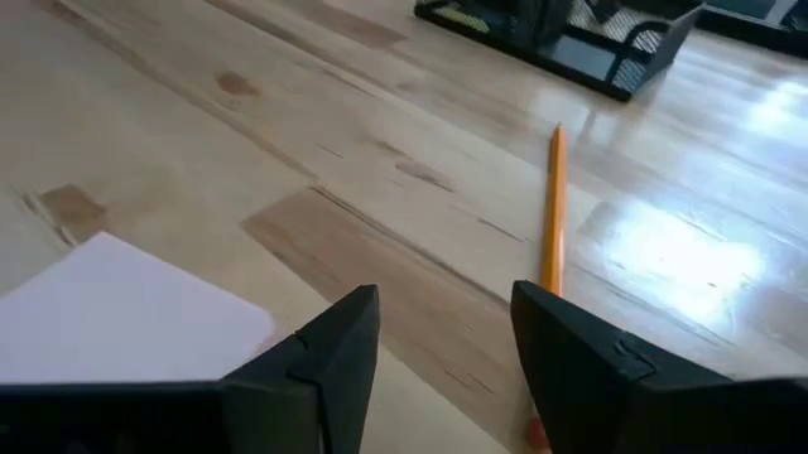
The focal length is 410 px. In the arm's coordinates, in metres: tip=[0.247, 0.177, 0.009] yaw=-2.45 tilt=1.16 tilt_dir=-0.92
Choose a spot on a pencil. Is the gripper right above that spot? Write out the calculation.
Pencil: at (553, 201)
Where the gripper would land: (437, 346)
Gap right in the image: about 0.057 m
Gap up in the image: about 0.079 m
Image right, in the arm's axes = (cos(yaw), sin(yaw)) = (cos(-2.45), sin(-2.45)) = (-0.770, -0.638)
Image up, in the arm's axes = (-sin(yaw), cos(yaw)) = (0.638, -0.770)
Move = gap right * image right + gap up * image up = 0.057 * (-0.770, -0.638) + 0.079 * (0.638, -0.770) = (0.007, -0.097) m
Goal = tip + move = (0.247, 0.177) + (0.007, -0.097) = (0.254, 0.080) m
Distance to move = sqrt(0.007^2 + (-0.097)^2) = 0.097 m
Lined up (within 0.02 m)? 0.097 >= 0.02, so no
